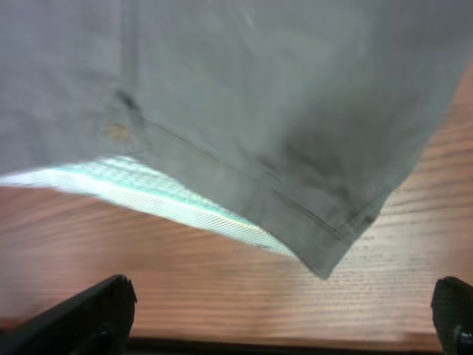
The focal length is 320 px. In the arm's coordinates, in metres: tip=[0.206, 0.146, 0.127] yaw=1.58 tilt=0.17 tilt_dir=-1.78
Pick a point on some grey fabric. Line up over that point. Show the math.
Grey fabric: at (276, 99)
Going straight down, the gripper lands at: (318, 149)
Gap right in the picture ≈ -0.031 m
Gap up in the picture ≈ 0.033 m
Picture right, in the arm's axes = (cos(yaw), sin(yaw)) = (cos(1.58), sin(1.58)) = (-0.009, 1.000)
Picture up, in the arm's axes = (-sin(yaw), cos(yaw)) = (-1.000, -0.009)
Move = gap right · picture right + gap up · picture up = -0.031 · (-0.009, 1.000) + 0.033 · (-1.000, -0.009) = (-0.033, -0.031) m
New position = tip + move = (0.206, 0.146) + (-0.033, -0.031) = (0.173, 0.115) m
Length of the move = √((-0.033)² + (-0.031)²) = 0.045 m
Lined up already (within 0.02 m)? 0.045 ≥ 0.02, so no
